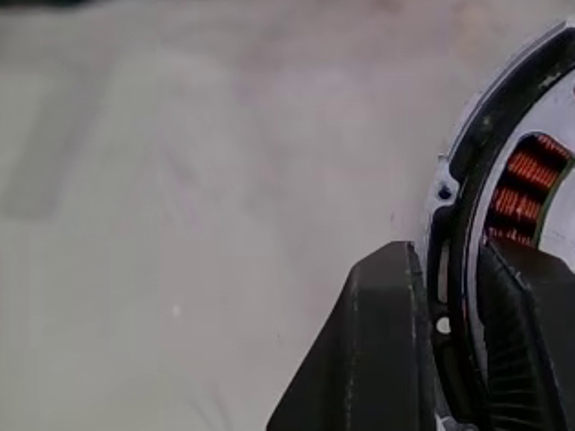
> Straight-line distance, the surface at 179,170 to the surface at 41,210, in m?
It comes to 0.039 m.
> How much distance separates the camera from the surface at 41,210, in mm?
Close to 182 mm.
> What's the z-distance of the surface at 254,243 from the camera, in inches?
Roughly 6.2 in.
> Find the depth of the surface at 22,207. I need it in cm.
Roughly 18.5 cm.
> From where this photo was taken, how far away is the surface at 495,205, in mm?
The camera is 98 mm from the surface at 495,205.
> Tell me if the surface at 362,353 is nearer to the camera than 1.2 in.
no
